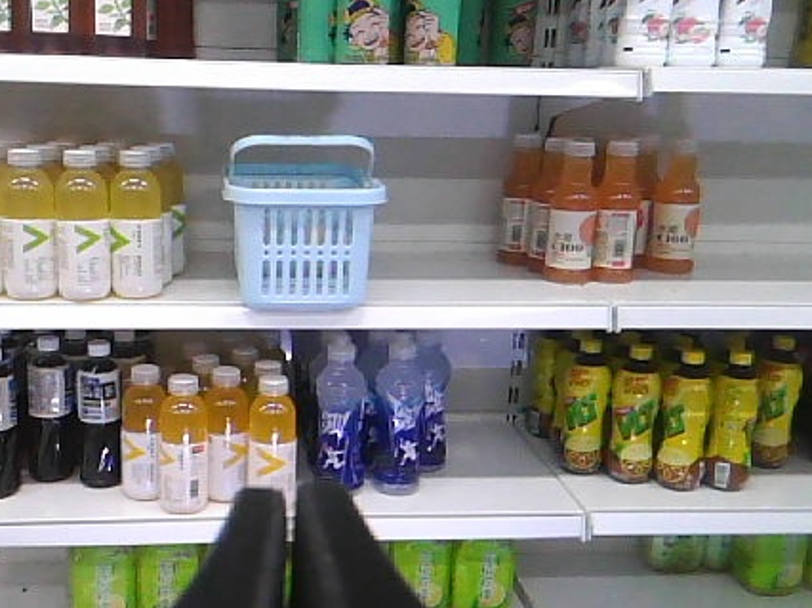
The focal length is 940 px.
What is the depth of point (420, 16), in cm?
115.6
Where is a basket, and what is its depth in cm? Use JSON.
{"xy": [304, 239], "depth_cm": 96.8}
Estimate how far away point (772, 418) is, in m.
1.437
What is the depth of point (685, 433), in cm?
135.4
